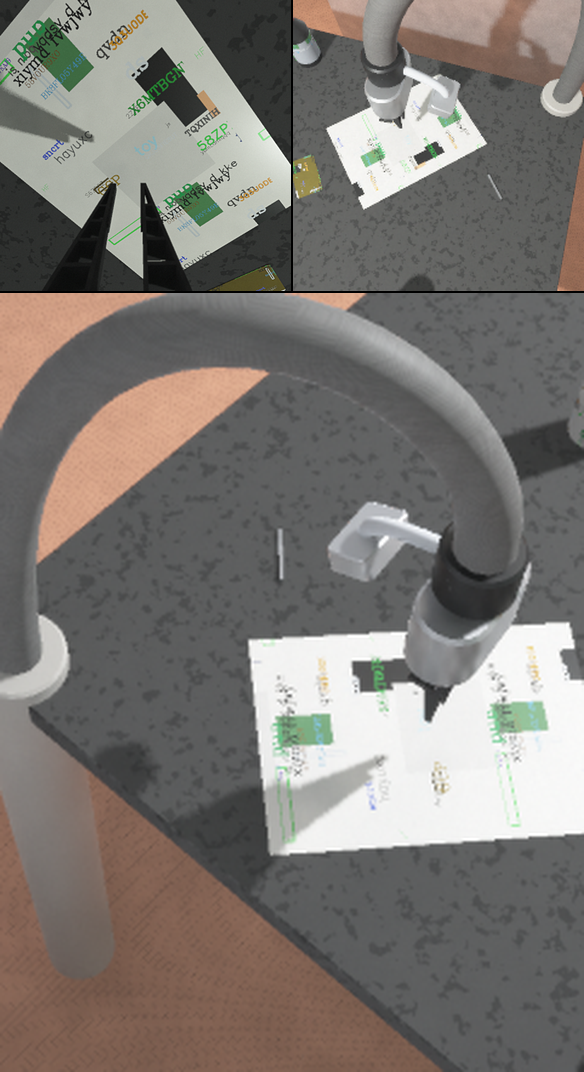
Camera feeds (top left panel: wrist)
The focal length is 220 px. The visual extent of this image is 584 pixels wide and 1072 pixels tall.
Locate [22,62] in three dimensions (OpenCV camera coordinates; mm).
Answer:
(-101, -68, 179)

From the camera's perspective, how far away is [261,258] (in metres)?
0.261

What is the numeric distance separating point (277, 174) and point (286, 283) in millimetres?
160

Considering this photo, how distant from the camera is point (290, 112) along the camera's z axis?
0.650ft

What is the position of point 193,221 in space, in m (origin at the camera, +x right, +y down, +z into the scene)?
(0.052, 0.083, 0.240)

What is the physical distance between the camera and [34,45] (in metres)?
0.174

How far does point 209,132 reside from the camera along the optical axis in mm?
204

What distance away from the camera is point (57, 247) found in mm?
251

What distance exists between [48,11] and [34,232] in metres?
0.219

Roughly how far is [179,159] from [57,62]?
0.137 meters

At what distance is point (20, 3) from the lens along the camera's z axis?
0.538 ft

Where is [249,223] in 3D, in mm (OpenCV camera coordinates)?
(113, 85, 242)

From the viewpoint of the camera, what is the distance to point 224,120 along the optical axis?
0.655ft

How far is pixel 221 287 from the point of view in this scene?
27.7 cm

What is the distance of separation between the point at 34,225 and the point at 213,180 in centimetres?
19.7

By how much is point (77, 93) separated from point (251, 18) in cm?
15.1

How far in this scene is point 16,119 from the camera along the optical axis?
0.643ft
